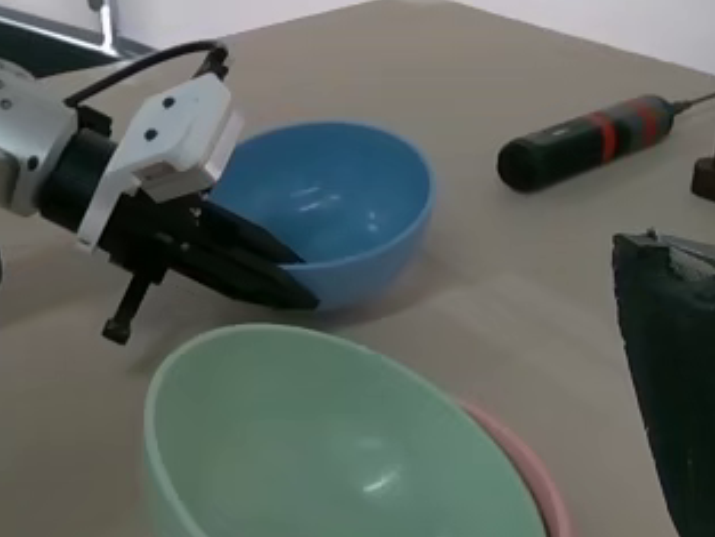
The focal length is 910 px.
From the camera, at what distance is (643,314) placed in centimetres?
9.8

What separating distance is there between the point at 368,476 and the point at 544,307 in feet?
0.602

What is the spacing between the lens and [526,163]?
58.8cm

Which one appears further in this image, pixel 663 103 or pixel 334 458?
pixel 663 103

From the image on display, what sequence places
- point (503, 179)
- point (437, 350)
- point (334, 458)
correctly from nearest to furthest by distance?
point (334, 458) → point (437, 350) → point (503, 179)

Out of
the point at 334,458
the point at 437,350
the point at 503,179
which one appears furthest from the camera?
the point at 503,179

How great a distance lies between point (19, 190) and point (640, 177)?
0.414 m

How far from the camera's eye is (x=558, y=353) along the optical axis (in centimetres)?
45.9

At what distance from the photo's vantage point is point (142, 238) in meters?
0.402

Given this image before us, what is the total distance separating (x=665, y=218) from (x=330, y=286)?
0.802 ft

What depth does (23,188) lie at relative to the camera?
395 millimetres

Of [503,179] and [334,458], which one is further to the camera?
[503,179]

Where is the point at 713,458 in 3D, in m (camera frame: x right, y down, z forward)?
(0.031, 0.016, 0.086)

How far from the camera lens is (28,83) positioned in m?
0.400

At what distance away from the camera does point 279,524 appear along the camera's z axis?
1.059 ft

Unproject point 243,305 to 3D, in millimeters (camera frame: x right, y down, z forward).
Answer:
(-60, 19, 474)

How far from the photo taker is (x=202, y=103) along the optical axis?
37.5 cm

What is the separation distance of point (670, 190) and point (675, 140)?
79 millimetres

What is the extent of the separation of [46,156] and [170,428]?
6.16 inches

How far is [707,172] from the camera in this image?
0.599 metres

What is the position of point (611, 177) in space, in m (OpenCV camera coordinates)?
(0.167, -0.062, 0.627)

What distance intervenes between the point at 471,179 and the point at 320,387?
30.6 cm

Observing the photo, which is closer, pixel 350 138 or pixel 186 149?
pixel 186 149
